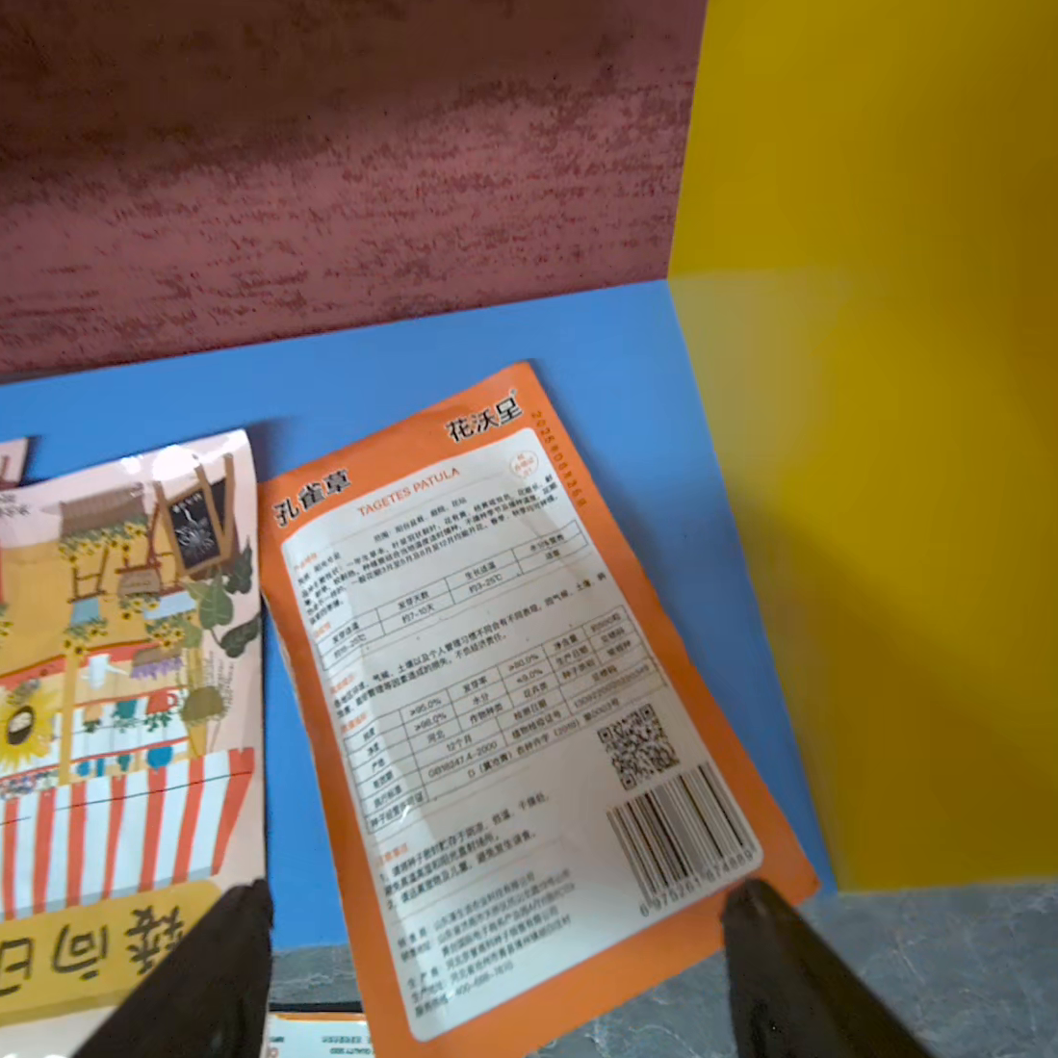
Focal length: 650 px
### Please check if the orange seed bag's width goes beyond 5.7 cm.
yes

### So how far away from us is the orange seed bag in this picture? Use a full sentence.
From the viewpoint of this photo, the orange seed bag is 18.7 cm away.

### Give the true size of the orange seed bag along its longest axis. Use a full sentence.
At full length, the orange seed bag measures close to 17.2 cm.

